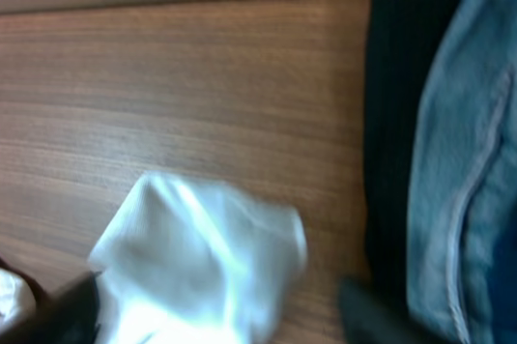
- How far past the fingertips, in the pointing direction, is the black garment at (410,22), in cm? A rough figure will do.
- Measured along the approach axis, the fingertips are short of the black garment at (410,22) by 12 cm.
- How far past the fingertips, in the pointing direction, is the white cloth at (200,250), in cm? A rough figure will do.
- Measured along the approach axis, the fingertips are short of the white cloth at (200,250) by 12 cm.
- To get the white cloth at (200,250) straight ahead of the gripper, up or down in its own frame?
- For pointing at the white cloth at (200,250), the required vertical shift in gripper coordinates is down.
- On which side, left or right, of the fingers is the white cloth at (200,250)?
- Aligning the TCP with the white cloth at (200,250) requires a shift to the left.
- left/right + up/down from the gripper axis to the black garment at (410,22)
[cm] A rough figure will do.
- The sideways and vertical offset from the gripper's axis to the black garment at (410,22) is 10 cm to the right and 8 cm up.
